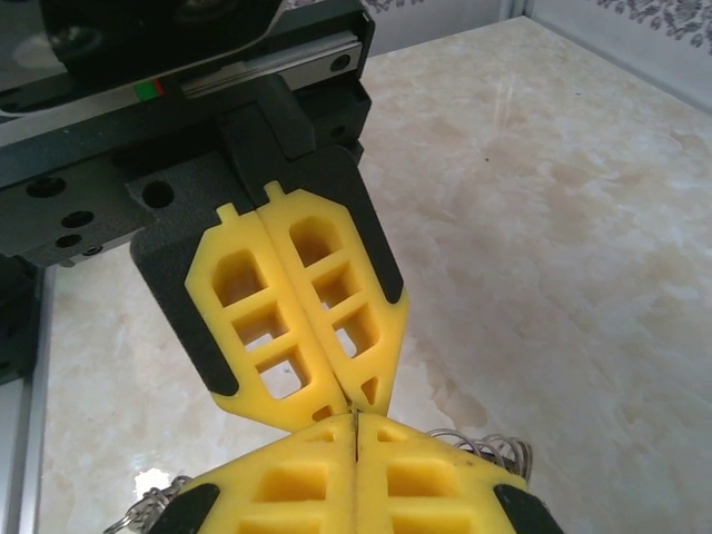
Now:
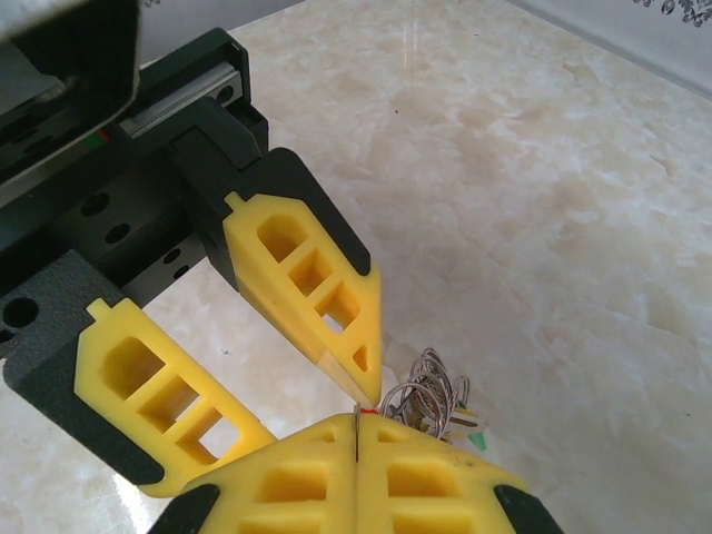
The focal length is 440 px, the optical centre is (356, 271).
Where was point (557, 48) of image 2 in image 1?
[665, 115]
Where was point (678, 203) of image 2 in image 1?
out of view
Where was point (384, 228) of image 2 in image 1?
[461, 273]
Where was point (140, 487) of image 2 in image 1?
moved
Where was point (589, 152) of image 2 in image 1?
[692, 226]
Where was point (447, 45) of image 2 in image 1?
[546, 101]
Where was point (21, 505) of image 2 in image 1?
[76, 481]
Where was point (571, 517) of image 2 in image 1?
out of view
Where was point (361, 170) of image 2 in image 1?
[444, 212]
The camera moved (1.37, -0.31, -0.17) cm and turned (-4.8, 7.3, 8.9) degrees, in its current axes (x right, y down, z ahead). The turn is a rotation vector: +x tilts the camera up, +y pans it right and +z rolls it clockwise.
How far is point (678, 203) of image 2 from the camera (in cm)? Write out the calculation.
Same point in image 1: out of view, so can't triangulate
Depth ≈ 37.3 cm
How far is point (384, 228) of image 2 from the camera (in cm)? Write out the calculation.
Same point in image 1: (461, 273)
Lens distortion: small
Without the rotation = (461, 273) rotated by (4.8, -7.3, -8.9) degrees = (400, 225)
Disparity in x = 400 - 384 = 16 px
Pixels from centre = 400 - 356 = 44 px
Depth = (focal length · move right - pixels from centre · move ahead) / disparity = (440 · 1.37 - 44 · (-0.17)) / 16 = (602.8 - (-7.48)) / 16 = 610.28 / 16 = 38.1 cm
